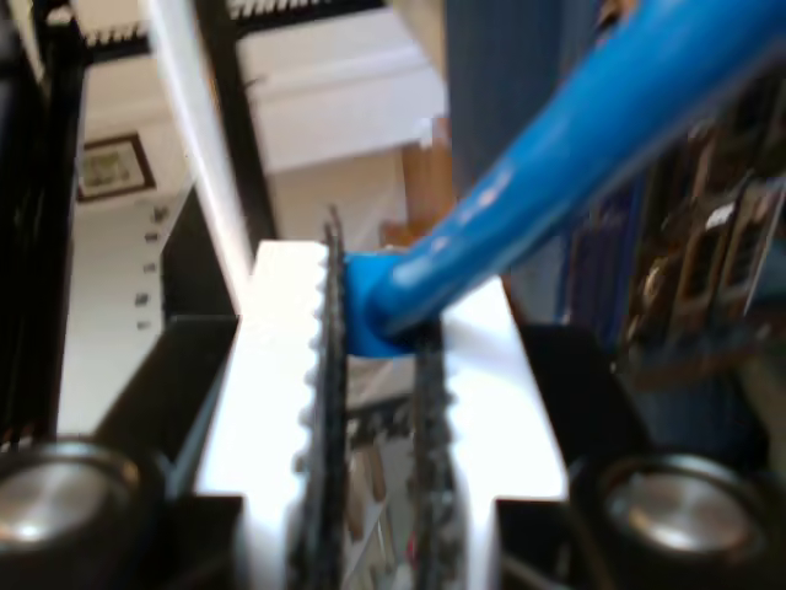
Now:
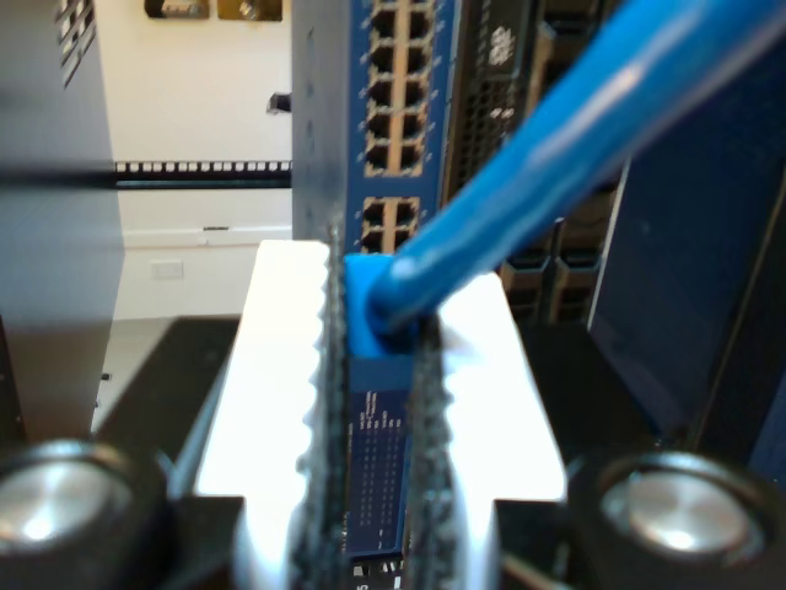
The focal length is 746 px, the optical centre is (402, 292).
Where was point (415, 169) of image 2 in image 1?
out of view
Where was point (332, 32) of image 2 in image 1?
out of view
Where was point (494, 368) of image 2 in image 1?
moved
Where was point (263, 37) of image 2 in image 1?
out of view
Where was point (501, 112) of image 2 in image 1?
out of view
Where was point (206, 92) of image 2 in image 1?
out of view
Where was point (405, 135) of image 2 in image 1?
out of view
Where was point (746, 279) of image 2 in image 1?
out of view
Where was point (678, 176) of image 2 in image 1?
out of view
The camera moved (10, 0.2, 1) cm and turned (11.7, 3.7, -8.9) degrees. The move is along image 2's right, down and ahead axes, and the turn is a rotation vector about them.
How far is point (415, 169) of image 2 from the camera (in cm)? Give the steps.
Match in image 1: out of view, so can't triangulate
Estimated depth ≈ 35.7 cm
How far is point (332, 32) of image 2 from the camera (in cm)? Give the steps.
Match in image 1: out of view, so can't triangulate
Estimated depth ≈ 36.1 cm
